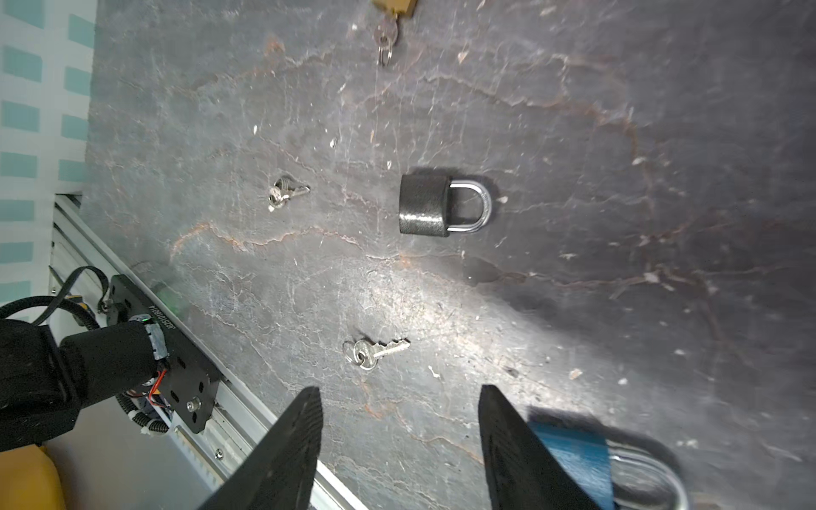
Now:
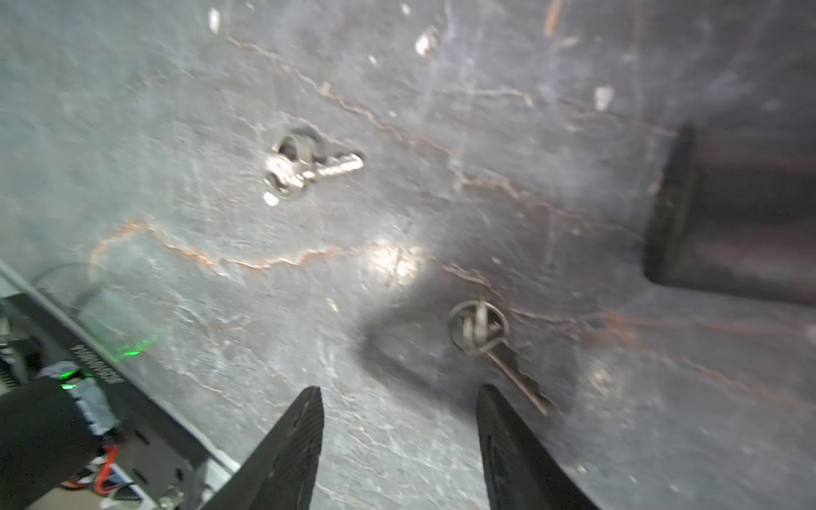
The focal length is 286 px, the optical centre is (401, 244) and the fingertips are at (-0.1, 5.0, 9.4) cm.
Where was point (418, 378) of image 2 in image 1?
[331, 298]
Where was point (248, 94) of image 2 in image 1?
[266, 160]
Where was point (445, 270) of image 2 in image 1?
[341, 238]
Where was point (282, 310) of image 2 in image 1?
[271, 267]
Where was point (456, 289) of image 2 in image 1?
[346, 247]
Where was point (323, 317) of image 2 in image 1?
[290, 269]
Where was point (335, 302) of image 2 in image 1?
[296, 260]
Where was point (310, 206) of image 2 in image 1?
[288, 211]
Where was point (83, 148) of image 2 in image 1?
[183, 185]
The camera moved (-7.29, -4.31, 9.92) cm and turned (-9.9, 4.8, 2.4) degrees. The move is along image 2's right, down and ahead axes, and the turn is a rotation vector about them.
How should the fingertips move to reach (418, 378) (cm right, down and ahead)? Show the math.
Match in image 1: (331, 298)
Lens distortion: small
Corrected for the turn = (331, 298) rotated by (9.9, -4.8, -2.4) degrees = (308, 252)
Shift in y = 252 - 378 = -126 px
Pixels from centre = 252 - 244 = 8 px
Depth = (focal length * move down - pixels from centre * move ahead) / shift = (286 * (-4.31) - 8 * 9.92) / (-126) = (-1232.66 - 79.36) / (-126) = -1312.02 / (-126) = 10.4 cm
Right of the camera ~ 0.6 cm
Down from the camera ~ 4.6 cm
Offset = (right, down, depth) - fingertips = (0.6, 4.6, 10.4) - (-0.1, 5.0, 9.4) = (0.7, -0.4, 1.0) cm
Between the fingers? maybe
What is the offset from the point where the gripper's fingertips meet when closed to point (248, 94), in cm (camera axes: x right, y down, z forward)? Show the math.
Match in image 1: (266, 160)
Lens distortion: small, but non-square pixels can throw off triangulation
Depth ~ 10.4 cm
Right of the camera ~ -5.6 cm
Down from the camera ~ -5.1 cm
Offset = (right, down, depth) - fingertips = (-5.6, -5.1, 10.4) - (-0.1, 5.0, 9.4) = (-5.5, -10.1, 1.0) cm
Between the fingers? no
